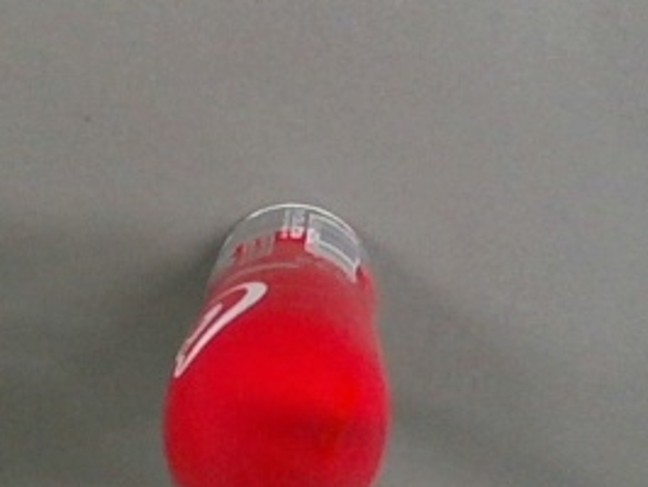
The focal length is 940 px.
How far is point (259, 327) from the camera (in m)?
0.20
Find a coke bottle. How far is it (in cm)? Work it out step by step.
Position in the image: (278, 398)
Endpoints: (168, 460), (377, 464)
Span in pixels = √((377 − 168)² + (464 − 460)²) = 209 px
True span ≈ 4.2 cm
Distance = focal length × true span ÷ span in pixels = 940 × 4.2 ÷ 209 = 18.9 cm
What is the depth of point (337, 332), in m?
0.20
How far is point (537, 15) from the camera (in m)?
0.30
